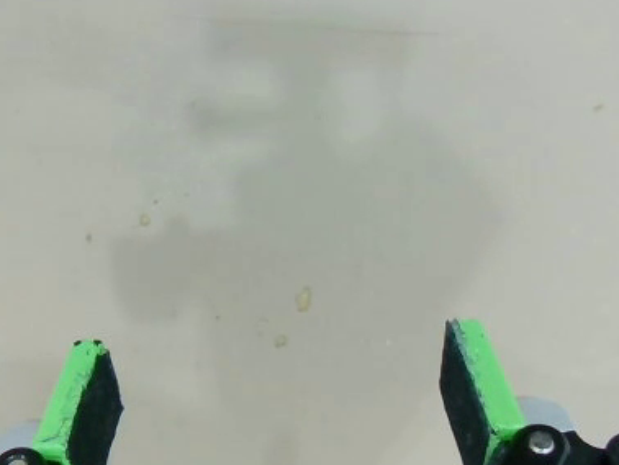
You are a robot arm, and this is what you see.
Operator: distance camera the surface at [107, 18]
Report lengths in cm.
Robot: Close to 23cm.
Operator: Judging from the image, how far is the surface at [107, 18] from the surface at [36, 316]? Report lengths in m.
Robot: I get 0.14m.
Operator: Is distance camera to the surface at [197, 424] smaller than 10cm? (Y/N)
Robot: N
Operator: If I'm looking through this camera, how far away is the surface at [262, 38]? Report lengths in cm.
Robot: Close to 24cm.
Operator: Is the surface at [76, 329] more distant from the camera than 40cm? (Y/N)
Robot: N
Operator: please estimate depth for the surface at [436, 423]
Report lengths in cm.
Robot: 29cm from the camera.
